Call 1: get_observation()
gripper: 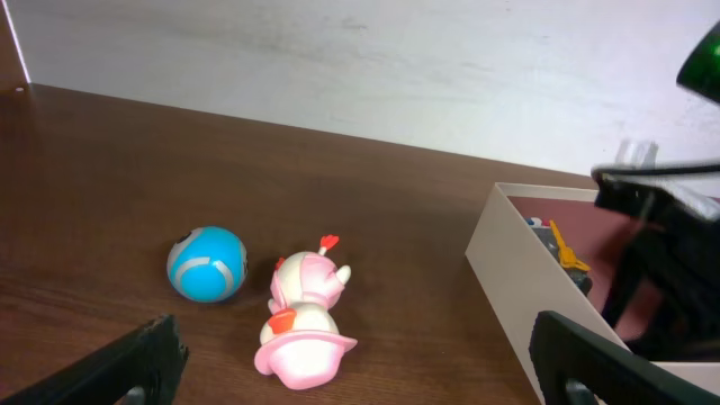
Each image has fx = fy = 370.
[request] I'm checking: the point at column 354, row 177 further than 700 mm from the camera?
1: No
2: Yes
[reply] 1
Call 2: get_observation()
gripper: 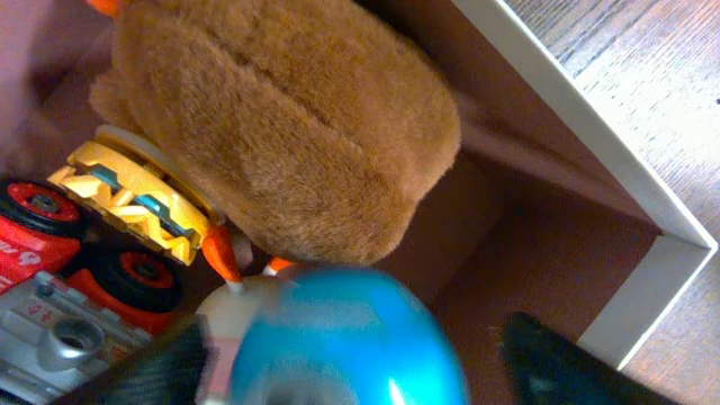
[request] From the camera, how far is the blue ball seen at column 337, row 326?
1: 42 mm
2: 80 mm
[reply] 2
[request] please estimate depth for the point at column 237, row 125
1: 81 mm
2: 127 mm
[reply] 1
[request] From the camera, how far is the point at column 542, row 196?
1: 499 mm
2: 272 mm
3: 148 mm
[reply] 3
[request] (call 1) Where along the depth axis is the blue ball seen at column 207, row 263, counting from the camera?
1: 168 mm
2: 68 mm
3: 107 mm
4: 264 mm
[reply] 4
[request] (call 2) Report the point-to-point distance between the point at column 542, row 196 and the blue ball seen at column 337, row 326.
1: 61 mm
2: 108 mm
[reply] 2
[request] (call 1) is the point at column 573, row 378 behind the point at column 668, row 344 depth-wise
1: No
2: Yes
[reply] 1
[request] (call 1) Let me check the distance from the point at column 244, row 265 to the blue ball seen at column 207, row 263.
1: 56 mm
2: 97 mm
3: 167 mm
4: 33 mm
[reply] 4
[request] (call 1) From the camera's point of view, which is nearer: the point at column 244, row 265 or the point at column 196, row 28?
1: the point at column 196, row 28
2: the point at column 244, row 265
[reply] 2
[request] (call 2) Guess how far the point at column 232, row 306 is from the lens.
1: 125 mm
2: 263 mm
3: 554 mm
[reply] 1
